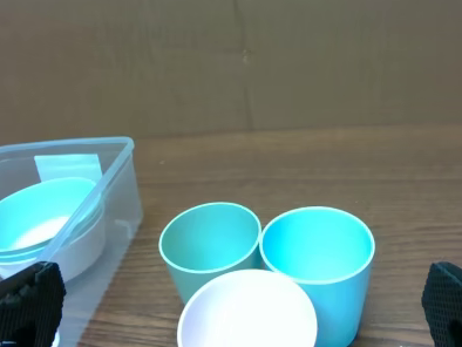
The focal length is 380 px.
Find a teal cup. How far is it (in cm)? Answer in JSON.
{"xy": [318, 239], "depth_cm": 29.2}
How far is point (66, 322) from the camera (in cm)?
29.7
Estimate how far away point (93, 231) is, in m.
0.326
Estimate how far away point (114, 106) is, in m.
0.659
